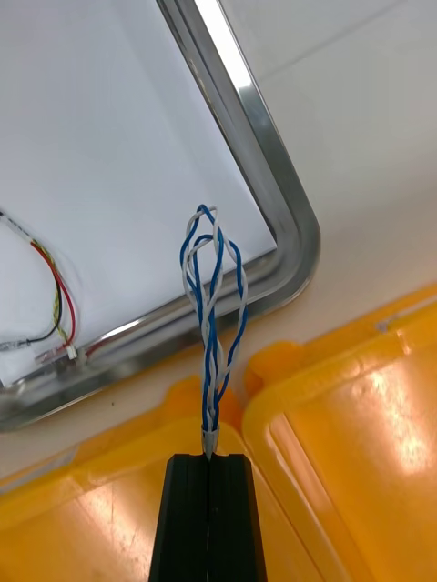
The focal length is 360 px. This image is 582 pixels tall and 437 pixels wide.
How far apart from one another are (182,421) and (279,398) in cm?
5.1

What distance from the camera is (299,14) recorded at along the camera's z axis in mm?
202

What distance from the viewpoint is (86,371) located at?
22.8cm

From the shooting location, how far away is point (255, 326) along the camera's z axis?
24.2 cm

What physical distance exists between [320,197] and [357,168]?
2.8 cm

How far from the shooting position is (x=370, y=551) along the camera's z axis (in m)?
0.280

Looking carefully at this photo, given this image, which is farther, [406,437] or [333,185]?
[406,437]

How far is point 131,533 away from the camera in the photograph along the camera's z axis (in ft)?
0.917

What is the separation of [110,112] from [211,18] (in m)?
0.076

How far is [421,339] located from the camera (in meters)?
0.172

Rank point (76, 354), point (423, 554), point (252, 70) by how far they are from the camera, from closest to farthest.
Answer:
point (252, 70) < point (76, 354) < point (423, 554)

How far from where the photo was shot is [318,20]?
0.665ft

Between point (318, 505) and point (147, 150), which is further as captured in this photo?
point (318, 505)

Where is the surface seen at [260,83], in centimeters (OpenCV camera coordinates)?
(3.0, -12.3, 21.0)

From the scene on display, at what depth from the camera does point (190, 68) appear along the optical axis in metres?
0.208

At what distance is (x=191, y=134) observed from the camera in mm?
215

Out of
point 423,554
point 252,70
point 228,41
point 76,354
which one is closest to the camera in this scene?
point 228,41

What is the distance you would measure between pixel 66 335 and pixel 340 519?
9.65 inches

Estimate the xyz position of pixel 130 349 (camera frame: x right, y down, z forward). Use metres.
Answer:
(-0.050, 0.037, 0.226)

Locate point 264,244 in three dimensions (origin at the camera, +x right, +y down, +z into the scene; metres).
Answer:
(0.034, -0.029, 0.226)

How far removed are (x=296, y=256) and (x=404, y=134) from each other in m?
0.103

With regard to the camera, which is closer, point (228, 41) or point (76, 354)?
point (228, 41)

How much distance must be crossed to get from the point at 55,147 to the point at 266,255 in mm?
145
